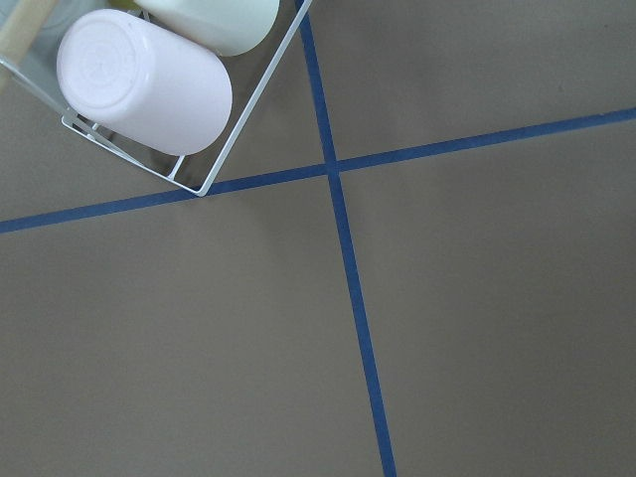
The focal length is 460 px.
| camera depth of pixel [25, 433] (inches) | 14.6 |
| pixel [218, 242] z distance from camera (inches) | 15.1 |
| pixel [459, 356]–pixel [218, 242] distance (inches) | 8.6 |
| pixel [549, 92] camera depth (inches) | 15.5 |
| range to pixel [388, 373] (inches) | 14.6 |
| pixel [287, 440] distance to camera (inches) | 14.4 |
